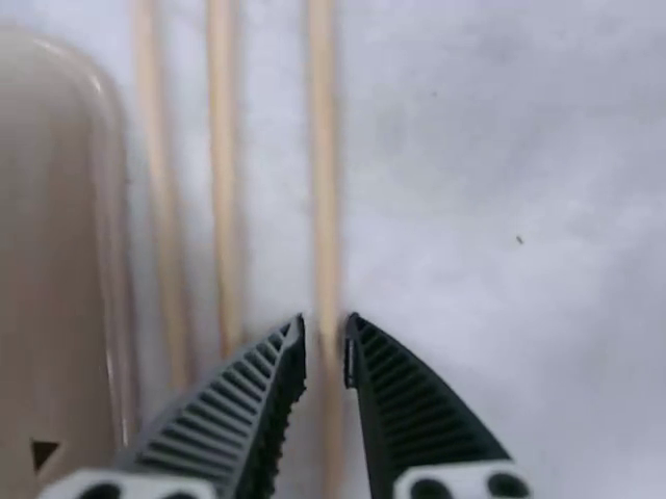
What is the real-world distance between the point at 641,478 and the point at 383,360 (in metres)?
0.09

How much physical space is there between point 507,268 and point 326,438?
0.253ft

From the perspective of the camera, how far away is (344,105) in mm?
114

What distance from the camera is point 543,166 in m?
0.11

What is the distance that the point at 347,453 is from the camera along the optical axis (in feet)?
0.49

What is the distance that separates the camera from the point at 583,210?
116 mm

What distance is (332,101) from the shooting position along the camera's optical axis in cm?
11.3

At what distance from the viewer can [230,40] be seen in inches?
4.36

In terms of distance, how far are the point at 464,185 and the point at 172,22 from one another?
3.17 inches

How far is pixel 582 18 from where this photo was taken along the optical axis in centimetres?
10.3

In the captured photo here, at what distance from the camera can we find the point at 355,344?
13.3cm

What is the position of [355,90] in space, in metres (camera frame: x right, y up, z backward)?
(0.008, 0.036, -0.113)

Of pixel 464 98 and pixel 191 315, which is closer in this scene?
pixel 464 98

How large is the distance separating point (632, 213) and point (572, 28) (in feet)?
0.15

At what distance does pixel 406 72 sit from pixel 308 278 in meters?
0.06

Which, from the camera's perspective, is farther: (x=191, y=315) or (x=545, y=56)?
(x=191, y=315)

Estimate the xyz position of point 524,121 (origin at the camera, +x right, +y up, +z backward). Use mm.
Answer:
(47, 28, -110)

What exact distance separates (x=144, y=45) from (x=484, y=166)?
3.47 inches

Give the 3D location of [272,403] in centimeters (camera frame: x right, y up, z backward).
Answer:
(-1.2, -3.9, -11.4)

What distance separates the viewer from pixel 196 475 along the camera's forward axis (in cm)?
9.3
